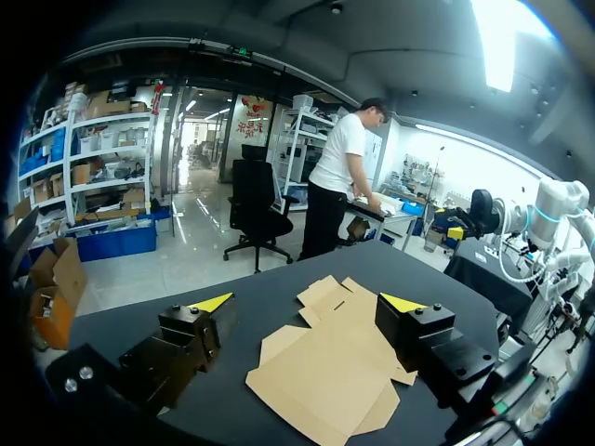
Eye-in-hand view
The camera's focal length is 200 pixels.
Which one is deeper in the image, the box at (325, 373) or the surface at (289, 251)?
The surface at (289, 251) is more distant.
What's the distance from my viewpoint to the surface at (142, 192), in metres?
I'd estimate 1.628 metres.
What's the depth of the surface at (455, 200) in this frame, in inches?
Somewhere near 137.8 inches.
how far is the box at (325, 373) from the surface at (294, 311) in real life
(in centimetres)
Straight line: 16.3 centimetres.
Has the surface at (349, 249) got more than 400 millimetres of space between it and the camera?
yes
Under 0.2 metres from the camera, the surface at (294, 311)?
no
